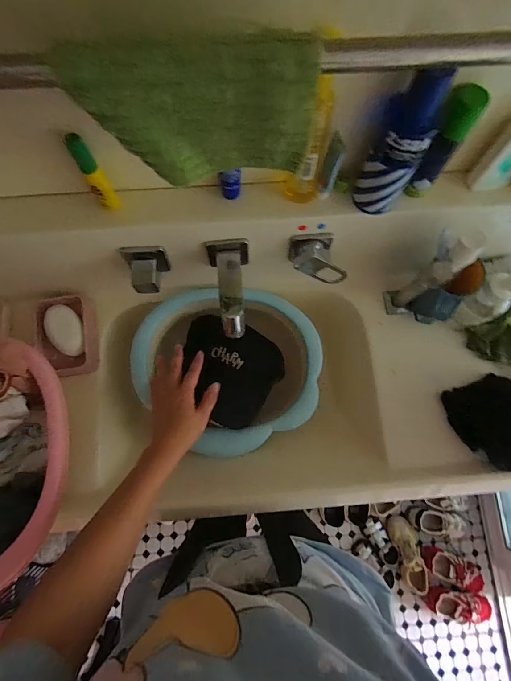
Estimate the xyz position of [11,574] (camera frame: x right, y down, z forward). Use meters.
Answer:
(-0.273, 0.262, 0.375)

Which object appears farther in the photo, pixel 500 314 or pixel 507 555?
pixel 507 555

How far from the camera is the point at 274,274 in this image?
71.2 cm

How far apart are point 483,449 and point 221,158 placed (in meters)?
0.553

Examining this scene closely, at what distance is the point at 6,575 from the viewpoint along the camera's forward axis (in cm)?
37.3

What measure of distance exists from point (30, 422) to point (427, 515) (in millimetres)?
1326

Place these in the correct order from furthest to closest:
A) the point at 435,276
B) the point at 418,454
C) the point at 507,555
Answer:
the point at 507,555 → the point at 418,454 → the point at 435,276

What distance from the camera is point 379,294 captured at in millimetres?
591

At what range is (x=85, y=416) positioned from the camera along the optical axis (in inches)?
20.70

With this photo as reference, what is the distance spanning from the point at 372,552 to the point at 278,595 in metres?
1.098

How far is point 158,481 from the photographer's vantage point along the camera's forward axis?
0.405m

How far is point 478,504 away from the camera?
127.7cm

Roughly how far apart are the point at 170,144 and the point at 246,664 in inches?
15.09

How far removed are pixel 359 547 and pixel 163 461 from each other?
1149mm

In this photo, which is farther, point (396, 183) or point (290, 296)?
point (290, 296)

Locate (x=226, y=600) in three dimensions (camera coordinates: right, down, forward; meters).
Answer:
(-0.024, 0.221, 0.285)

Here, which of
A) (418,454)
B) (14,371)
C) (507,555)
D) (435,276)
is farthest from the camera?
(507,555)

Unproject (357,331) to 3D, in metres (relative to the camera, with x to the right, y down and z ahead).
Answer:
(0.182, -0.016, 0.598)

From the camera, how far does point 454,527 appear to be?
1.213 metres

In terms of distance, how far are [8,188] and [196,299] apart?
30.1 cm

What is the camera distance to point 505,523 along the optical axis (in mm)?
1180

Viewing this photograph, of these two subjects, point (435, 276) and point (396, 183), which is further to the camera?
point (435, 276)

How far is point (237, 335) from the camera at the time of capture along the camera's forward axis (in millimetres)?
476
